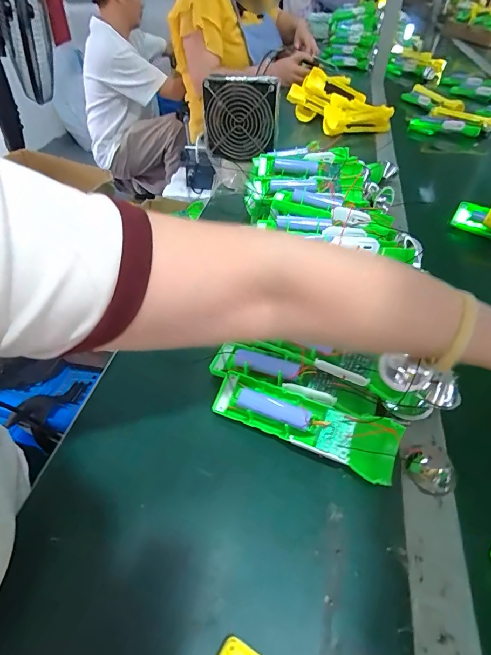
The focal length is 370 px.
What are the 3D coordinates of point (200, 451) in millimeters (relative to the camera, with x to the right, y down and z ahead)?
(-41, 113, 340)

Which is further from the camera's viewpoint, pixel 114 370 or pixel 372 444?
pixel 114 370

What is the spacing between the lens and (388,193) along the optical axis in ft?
1.86

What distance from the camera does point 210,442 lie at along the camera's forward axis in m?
0.35

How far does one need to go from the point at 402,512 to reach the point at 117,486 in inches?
9.13

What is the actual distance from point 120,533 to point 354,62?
6.181ft

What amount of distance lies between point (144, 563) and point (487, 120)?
1210mm

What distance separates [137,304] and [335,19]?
2.26 metres

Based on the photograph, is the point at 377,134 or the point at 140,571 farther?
the point at 377,134

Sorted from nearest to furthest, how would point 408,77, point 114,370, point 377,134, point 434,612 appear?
point 434,612 → point 114,370 → point 377,134 → point 408,77

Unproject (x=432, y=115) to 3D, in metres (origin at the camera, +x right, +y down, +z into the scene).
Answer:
(0.497, -0.563, 0.993)

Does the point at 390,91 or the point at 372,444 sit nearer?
the point at 372,444

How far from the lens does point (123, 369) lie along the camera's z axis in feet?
1.23

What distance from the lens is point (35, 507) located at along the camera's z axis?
0.946ft

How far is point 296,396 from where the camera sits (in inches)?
13.46

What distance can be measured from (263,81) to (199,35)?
0.89 meters

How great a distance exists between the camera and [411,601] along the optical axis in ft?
0.84

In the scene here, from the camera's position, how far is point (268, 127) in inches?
25.95

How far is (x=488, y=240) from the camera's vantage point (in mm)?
626

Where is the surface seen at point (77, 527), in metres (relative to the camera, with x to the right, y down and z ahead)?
(-0.129, 0.153, 0.286)

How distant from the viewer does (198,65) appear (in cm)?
131.4

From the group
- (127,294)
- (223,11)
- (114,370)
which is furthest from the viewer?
(223,11)

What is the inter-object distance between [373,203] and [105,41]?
1786 mm
